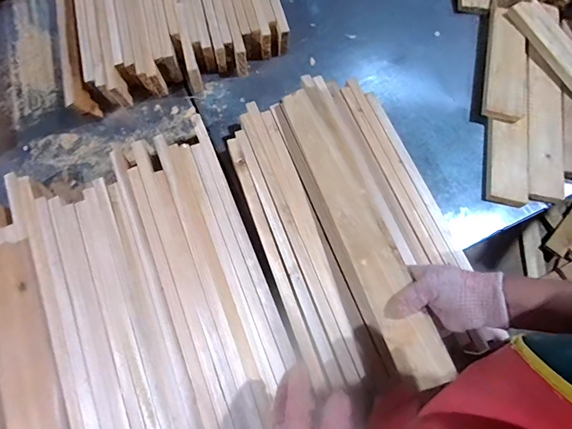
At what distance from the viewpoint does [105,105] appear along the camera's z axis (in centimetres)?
74.5

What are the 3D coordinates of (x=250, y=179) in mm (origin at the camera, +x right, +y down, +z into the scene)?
(-61, -60, 629)

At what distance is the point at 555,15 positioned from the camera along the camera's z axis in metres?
0.817

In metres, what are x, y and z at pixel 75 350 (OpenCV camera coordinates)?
(-0.313, 0.203, 0.545)

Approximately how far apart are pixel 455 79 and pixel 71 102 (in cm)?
79.2

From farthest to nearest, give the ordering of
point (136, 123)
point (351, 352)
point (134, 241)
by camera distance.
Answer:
point (136, 123), point (134, 241), point (351, 352)

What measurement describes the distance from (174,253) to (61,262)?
0.178 m

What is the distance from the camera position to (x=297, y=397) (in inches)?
15.80

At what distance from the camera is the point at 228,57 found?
2.508 feet

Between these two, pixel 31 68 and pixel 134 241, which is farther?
pixel 31 68

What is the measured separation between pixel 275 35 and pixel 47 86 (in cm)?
49.2

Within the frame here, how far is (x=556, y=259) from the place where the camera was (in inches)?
57.89

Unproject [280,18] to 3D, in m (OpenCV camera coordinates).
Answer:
(-0.011, -0.408, 0.760)

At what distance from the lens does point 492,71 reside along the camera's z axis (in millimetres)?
783

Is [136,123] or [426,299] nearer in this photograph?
[426,299]

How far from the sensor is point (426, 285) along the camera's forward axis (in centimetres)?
47.9

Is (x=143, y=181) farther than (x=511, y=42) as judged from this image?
No

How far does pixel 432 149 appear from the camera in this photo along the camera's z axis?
0.744m

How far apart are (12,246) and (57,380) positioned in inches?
8.86

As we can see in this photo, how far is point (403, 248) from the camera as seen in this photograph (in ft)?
1.953

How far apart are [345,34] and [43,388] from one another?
0.881m

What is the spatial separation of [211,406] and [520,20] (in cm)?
97.7

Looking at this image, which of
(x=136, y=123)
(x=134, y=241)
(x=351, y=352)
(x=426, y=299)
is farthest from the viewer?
(x=136, y=123)
